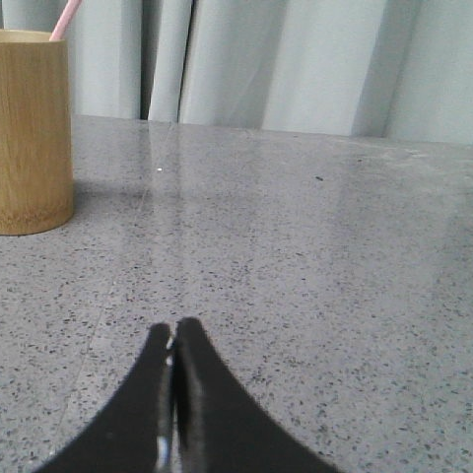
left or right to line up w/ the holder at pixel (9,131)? left
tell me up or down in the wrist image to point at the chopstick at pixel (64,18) Shift up.
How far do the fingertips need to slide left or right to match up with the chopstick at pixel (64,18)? 7.4 centimetres left to line up with the chopstick at pixel (64,18).
